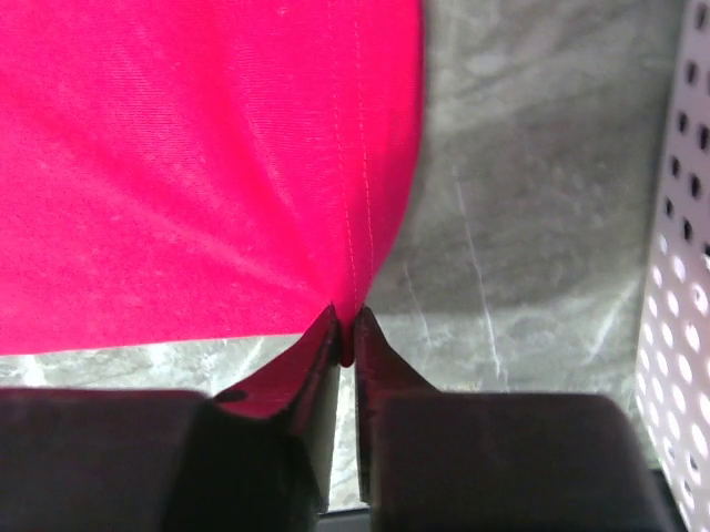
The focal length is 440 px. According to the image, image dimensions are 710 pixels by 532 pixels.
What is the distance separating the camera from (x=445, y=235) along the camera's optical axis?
0.140 m

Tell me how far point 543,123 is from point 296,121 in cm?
6.9

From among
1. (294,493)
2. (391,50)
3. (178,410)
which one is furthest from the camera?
(391,50)

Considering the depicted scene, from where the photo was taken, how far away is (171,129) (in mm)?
121

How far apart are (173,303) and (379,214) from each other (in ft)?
0.261

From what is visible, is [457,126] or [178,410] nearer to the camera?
[178,410]

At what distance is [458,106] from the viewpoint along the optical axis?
0.119 m

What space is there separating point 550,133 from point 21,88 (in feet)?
0.478

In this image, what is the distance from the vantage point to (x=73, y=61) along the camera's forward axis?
4.44 inches

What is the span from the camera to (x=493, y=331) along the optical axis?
6.31 inches

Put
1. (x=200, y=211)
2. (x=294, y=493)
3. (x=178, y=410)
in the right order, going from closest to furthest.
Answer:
1. (x=178, y=410)
2. (x=294, y=493)
3. (x=200, y=211)

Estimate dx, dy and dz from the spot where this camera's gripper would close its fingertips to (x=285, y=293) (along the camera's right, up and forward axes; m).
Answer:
(-0.021, 0.008, 0.000)

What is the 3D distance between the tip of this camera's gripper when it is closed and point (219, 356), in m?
0.056

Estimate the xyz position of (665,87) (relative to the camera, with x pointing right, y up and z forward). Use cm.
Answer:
(8.1, 4.8, 11.6)

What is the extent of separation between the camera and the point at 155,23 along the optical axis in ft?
0.355

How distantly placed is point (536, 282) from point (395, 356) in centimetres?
7.3

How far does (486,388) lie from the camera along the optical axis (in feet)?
0.575

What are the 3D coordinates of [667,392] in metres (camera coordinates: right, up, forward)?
(0.091, -0.039, 0.130)

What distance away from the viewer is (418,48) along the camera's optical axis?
0.364 ft

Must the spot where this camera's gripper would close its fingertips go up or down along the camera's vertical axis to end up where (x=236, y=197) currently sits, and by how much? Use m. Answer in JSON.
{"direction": "up", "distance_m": 0.038}

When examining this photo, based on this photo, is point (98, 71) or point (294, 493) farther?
point (98, 71)

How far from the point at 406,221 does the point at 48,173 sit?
0.109 m

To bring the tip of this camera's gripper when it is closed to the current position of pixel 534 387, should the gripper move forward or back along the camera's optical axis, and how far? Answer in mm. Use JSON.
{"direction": "forward", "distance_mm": 25}

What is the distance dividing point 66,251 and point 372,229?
3.97 inches

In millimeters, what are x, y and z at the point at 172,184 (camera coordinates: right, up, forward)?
(-57, 24, 130)

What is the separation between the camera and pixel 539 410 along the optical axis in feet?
0.108

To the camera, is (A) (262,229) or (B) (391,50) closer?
(B) (391,50)
